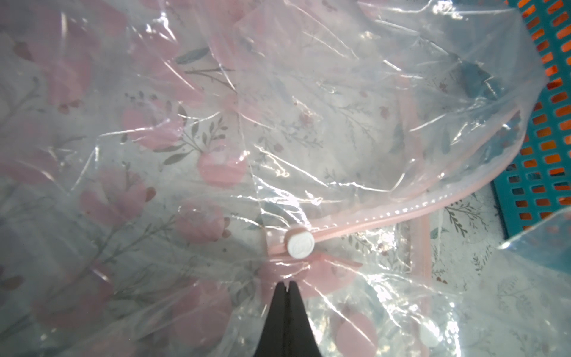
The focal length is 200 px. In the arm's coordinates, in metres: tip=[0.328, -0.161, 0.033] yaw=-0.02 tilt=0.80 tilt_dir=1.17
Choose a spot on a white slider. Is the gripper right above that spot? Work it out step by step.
White slider: pixel (299, 242)
Spot straight below the gripper: (274, 283)
Gap right in the image ≈ 0.011 m
Gap up in the image ≈ 0.020 m
Image right, in the arm's axes = (cos(yaw), sin(yaw)) = (cos(-0.02), sin(-0.02)) = (1.000, -0.020)
Image up, in the arm's axes = (-sin(yaw), cos(yaw)) = (0.020, 1.000)
Move = gap right × image right + gap up × image up = 0.011 × (1.000, -0.020) + 0.020 × (0.020, 1.000) = (0.011, 0.020) m
New position = tip + move = (0.328, -0.161) + (0.011, 0.020) = (0.339, -0.141) m
Length of the move = √(0.011² + 0.020²) = 0.023 m
Lined up (within 0.02 m)? 0.023 ≥ 0.02, so no
